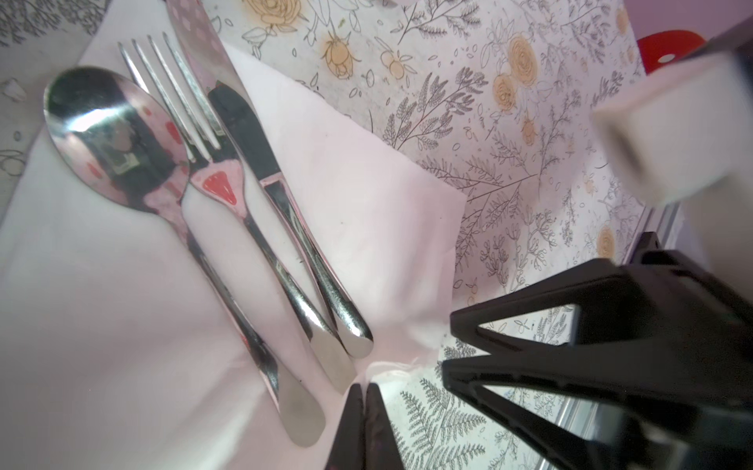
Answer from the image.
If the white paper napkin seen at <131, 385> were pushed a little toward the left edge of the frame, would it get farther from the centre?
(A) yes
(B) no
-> A
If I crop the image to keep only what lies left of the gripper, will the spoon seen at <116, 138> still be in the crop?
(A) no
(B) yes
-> B
